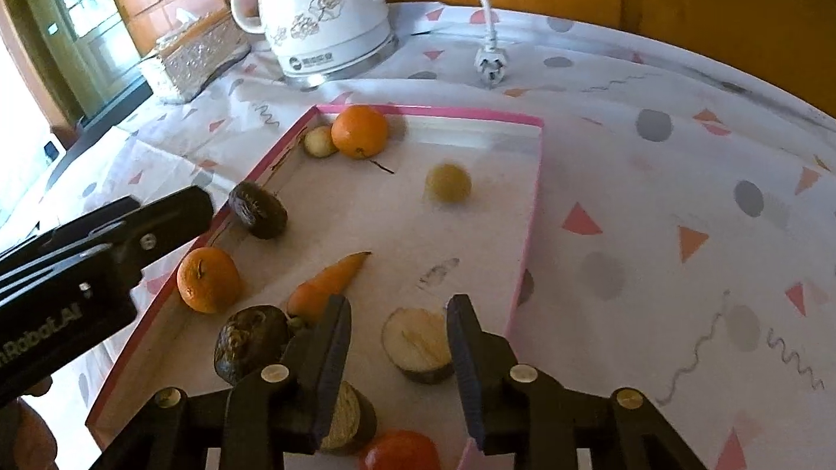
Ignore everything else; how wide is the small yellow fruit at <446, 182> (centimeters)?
About 3 centimeters across.
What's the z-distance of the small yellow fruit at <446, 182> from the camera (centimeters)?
Estimated at 21 centimeters.
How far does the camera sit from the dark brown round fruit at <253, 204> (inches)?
Maybe 9 inches.
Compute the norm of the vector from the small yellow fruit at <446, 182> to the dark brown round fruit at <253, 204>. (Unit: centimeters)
Best guess: 12 centimeters.
